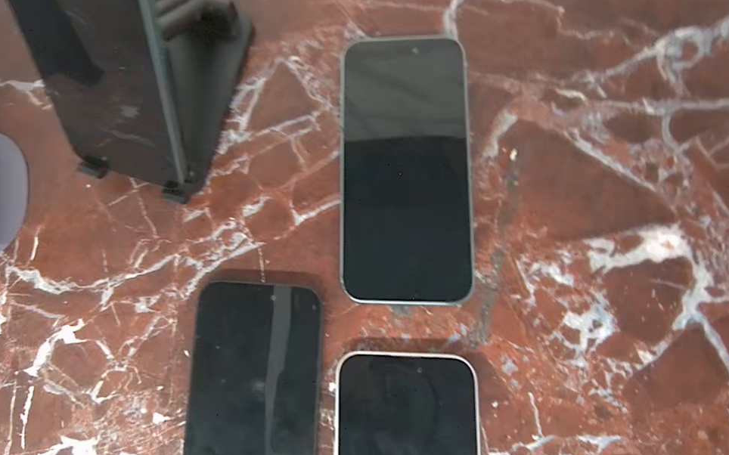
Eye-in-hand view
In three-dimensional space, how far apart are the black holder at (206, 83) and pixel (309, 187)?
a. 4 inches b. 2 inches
a. 4 inches
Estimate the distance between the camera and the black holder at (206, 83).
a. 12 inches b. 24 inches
a. 12 inches
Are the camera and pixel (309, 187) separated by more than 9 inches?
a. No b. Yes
b. Yes
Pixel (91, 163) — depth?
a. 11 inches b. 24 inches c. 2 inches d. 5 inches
a. 11 inches
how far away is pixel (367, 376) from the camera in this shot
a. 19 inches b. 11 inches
b. 11 inches
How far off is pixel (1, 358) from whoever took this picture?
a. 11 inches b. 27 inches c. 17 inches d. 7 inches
a. 11 inches
